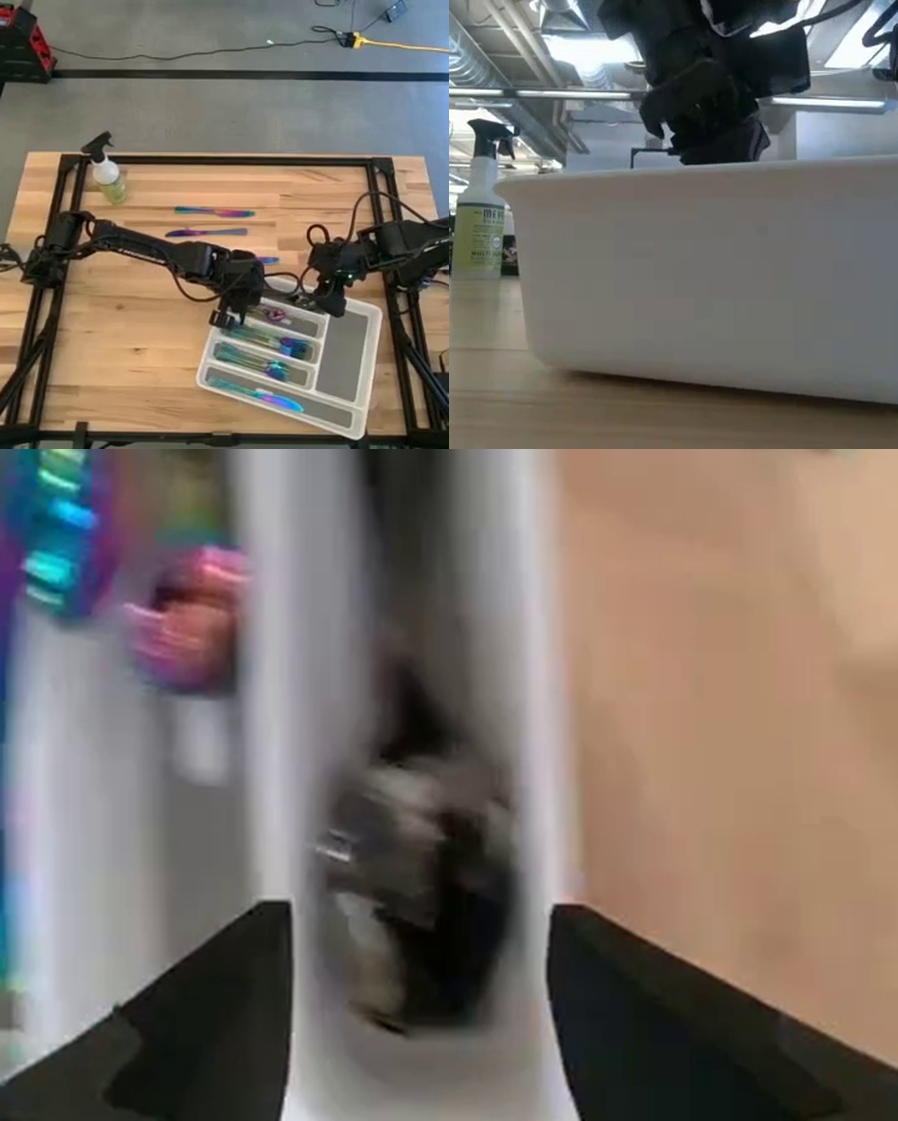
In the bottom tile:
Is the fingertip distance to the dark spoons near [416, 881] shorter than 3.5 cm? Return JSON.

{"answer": false}

